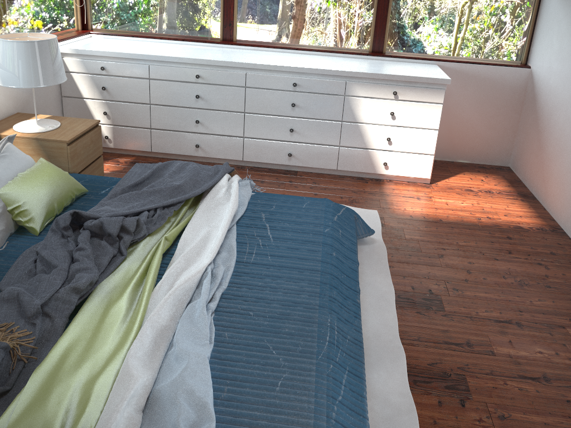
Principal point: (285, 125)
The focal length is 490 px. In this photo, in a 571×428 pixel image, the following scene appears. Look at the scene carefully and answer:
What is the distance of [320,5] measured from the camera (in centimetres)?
427

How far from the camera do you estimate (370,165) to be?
3.93 meters

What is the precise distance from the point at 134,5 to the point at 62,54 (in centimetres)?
85

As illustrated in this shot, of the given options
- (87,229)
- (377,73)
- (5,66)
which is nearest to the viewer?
(87,229)

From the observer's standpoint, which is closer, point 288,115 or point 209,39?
point 288,115

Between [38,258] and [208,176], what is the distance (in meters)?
1.06

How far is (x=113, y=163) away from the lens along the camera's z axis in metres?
3.95

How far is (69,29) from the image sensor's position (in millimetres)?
4333

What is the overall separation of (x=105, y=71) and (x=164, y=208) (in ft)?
6.11

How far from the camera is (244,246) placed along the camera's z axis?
2.38 meters

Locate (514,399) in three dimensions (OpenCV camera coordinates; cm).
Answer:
(94, 112, 198)

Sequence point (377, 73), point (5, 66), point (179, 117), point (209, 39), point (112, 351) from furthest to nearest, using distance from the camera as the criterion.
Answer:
point (209, 39) → point (179, 117) → point (377, 73) → point (5, 66) → point (112, 351)

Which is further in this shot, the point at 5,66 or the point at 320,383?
the point at 5,66

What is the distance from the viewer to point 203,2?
14.3 feet

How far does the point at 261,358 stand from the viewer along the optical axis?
172cm

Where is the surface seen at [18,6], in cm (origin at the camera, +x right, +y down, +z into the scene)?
(-197, -88, 359)

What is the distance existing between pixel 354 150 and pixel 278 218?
4.61 feet

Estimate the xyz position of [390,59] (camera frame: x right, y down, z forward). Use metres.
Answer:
(0.91, -0.58, 4.23)

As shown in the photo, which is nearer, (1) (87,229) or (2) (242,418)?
(2) (242,418)

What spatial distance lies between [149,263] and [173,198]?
0.51 meters

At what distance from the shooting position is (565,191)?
338 cm

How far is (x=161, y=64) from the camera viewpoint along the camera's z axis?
3.86 m

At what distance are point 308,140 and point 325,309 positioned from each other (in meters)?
2.02
